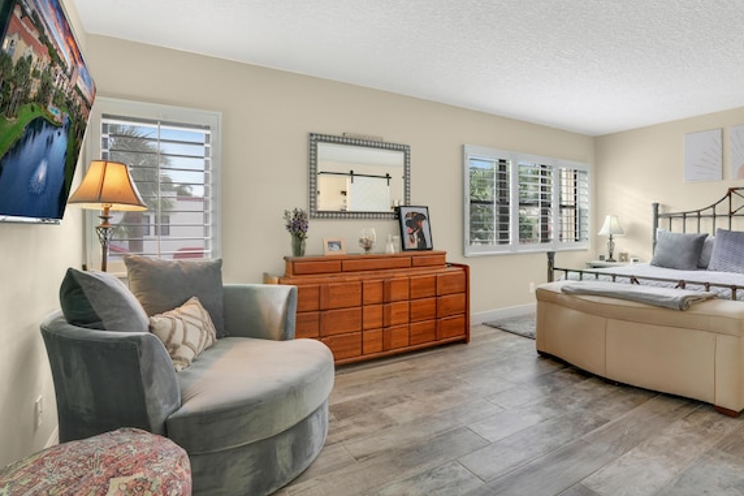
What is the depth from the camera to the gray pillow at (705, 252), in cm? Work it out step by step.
Edge pixels: (709, 235), (701, 269)
Real span across the line of sight ≈ 37.6 cm
Span in the image = sqrt((709 - 701)^2 + (269 - 235)^2) = 35 px
Focal length ≈ 400 px
Depth = focal length * real span / span in the image = 400 * 37.6 / 35 = 429.7 cm
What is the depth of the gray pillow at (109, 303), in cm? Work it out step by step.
Edge pixels: (60, 302), (147, 315)
Real span across the line of sight ≈ 35.5 cm
Span in the image = sqrt((147 - 60)^2 + (315 - 302)^2) = 88 px
Depth = focal length * real span / span in the image = 400 * 35.5 / 88 = 161.4 cm
